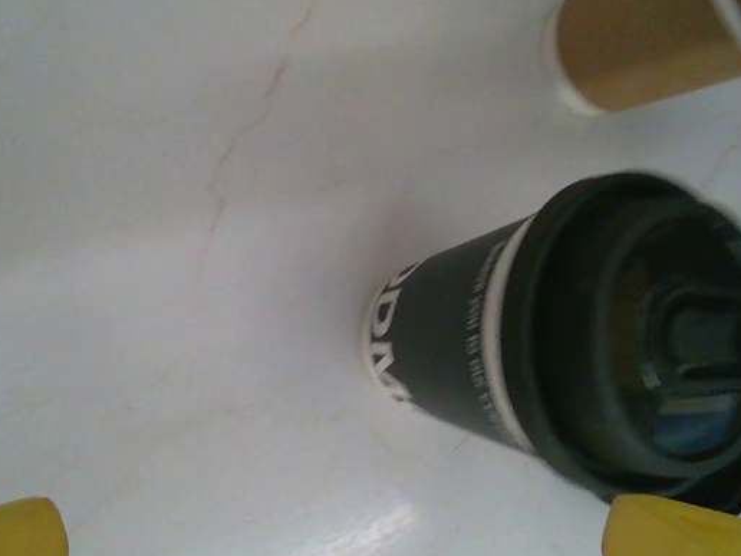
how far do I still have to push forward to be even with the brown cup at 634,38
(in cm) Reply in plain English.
The fingertips would draw even with the brown cup at 634,38 after a forward move of 20.3 cm.
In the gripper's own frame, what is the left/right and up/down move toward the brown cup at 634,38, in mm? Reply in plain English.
Aligning the claw with the brown cup at 634,38 in the gripper's own frame takes 131 mm right and 76 mm up.
